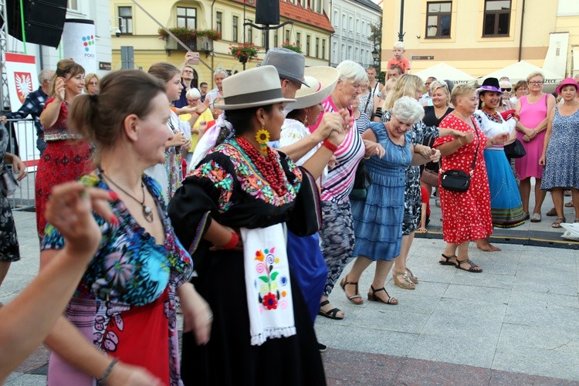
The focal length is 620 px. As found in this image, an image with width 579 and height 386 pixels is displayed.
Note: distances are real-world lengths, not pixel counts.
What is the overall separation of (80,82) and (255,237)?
3382 millimetres

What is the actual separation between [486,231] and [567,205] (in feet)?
13.6

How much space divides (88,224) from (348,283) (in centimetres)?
433

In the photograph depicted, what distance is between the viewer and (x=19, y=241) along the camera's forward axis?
7336mm

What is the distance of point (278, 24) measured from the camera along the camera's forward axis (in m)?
9.63

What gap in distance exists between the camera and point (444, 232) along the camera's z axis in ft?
21.3

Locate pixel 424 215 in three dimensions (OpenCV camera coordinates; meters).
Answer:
(1.79, 0.29, 8.20)

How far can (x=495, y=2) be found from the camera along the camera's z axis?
100ft

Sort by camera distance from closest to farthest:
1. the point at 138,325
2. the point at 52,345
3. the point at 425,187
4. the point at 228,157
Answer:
1. the point at 52,345
2. the point at 138,325
3. the point at 228,157
4. the point at 425,187

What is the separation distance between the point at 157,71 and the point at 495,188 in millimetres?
4280

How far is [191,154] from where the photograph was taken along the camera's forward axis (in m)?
8.88

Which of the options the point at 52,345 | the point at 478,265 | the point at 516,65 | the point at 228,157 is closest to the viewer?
the point at 52,345

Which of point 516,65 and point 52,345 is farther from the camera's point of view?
point 516,65

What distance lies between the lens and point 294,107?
153 inches

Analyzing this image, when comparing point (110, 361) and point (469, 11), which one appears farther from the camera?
point (469, 11)

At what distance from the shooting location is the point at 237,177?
2639 mm

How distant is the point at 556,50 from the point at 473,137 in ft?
81.4

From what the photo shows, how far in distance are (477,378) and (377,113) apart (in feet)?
15.7

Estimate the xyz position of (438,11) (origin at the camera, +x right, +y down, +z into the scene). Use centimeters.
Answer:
(758, -918, 3130)

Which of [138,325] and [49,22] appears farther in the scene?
[49,22]

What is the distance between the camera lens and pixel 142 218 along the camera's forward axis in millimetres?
2043

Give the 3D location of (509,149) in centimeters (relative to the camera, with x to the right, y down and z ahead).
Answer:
(304, -60, 854)

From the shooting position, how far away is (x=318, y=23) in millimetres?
62062
